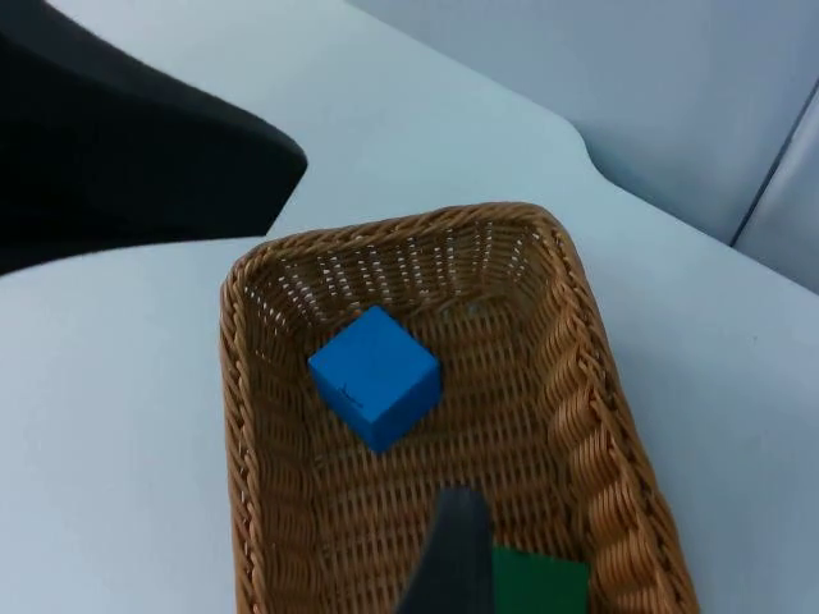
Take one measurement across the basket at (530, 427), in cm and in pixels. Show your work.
True size ≈ 19.7 cm
Opposite edges: (227, 429), (626, 405)
Size in pixels = √((626 − 227)² + (429 − 405)²) = 400 px
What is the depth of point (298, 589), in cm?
38.1
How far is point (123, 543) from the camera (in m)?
0.428
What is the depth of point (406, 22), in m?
0.585
